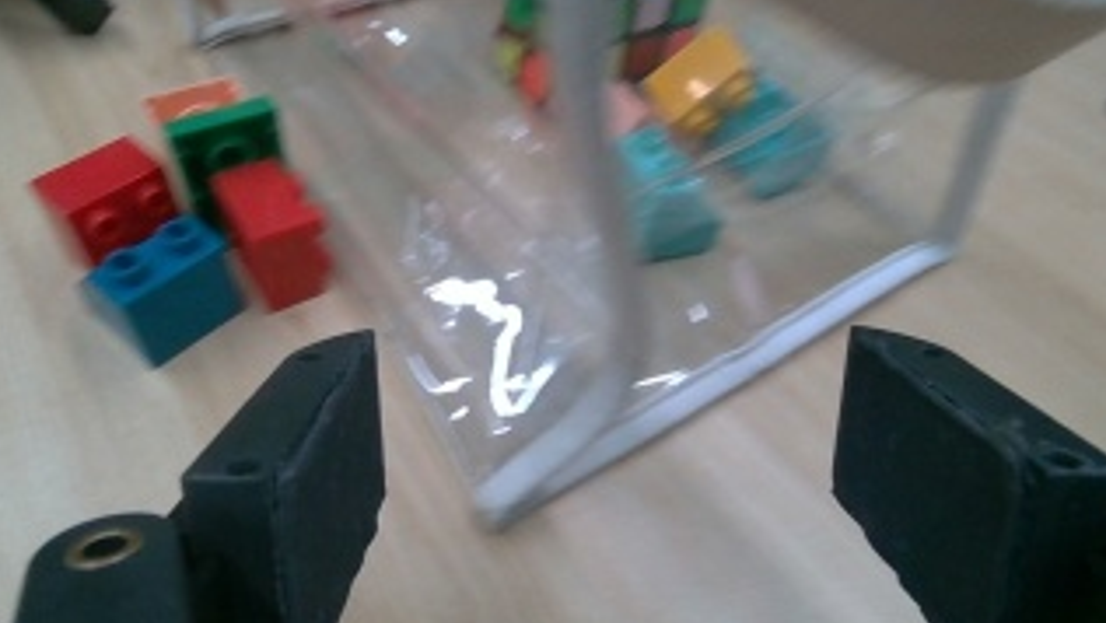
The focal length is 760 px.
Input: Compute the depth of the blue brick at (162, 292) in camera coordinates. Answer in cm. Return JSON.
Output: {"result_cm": 20.2}
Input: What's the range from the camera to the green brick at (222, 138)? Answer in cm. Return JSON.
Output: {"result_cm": 22.1}
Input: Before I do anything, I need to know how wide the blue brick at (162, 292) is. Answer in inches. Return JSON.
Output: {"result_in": 1.3}
